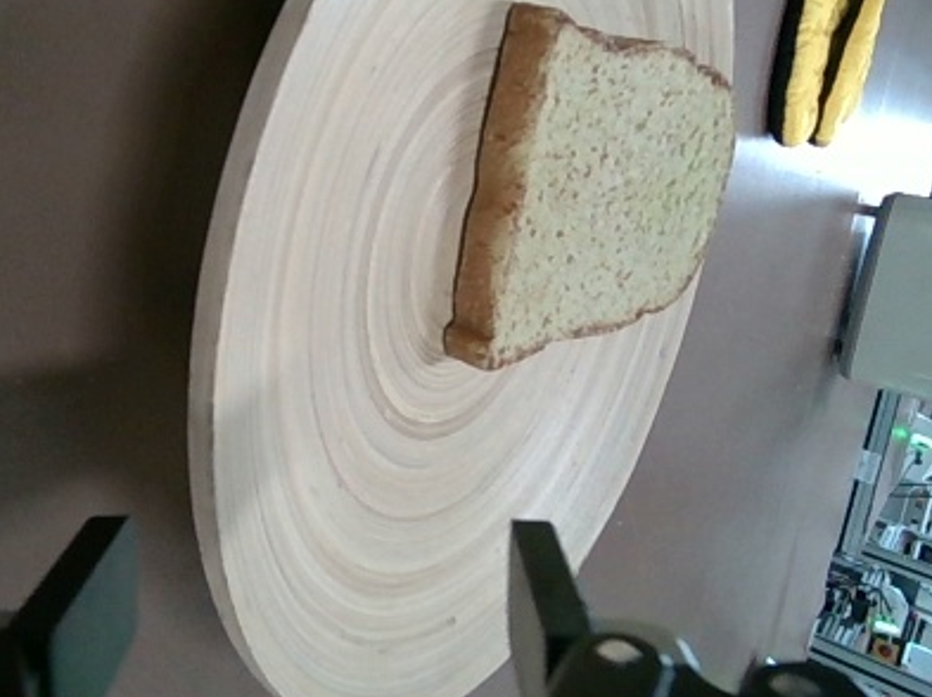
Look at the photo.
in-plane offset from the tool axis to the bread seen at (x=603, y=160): 8.8 cm right, then 7.9 cm up.
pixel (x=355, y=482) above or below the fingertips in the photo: Above.
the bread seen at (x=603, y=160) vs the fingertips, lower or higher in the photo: Higher.
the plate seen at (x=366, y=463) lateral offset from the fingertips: 0.7 cm right.
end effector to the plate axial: 11.1 cm.
